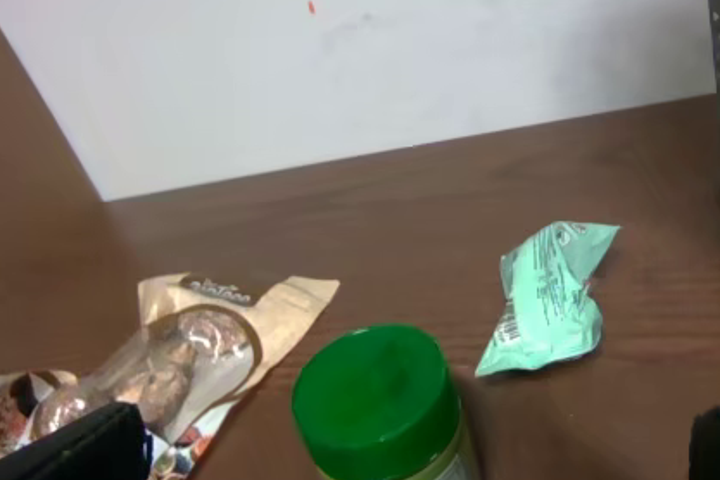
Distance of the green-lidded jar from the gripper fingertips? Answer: The straight-line distance between the gripper tips and the green-lidded jar is 0.123 m.
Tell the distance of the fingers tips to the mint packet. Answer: The mint packet is located 0.210 m from the end effector's fingertips.
